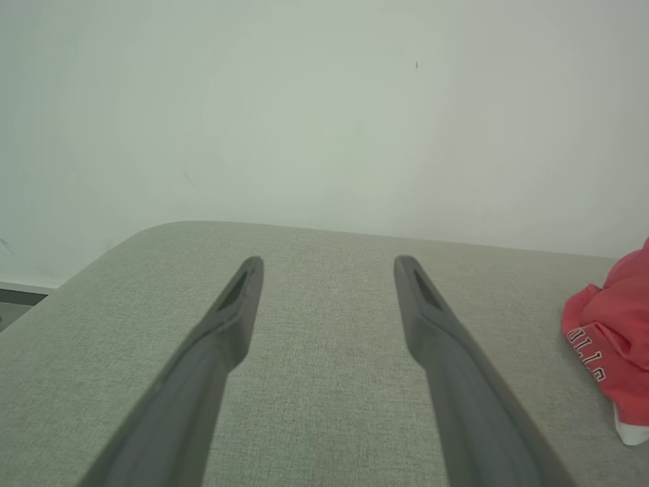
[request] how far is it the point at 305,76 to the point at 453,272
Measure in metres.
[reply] Best guess: 0.41 metres.
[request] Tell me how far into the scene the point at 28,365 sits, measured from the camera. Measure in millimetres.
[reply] Its depth is about 239 millimetres.
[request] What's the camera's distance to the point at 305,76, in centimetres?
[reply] Depth: 56 centimetres.
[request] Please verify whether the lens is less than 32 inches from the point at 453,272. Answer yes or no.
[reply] Yes
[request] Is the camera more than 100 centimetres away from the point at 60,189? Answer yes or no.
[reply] No
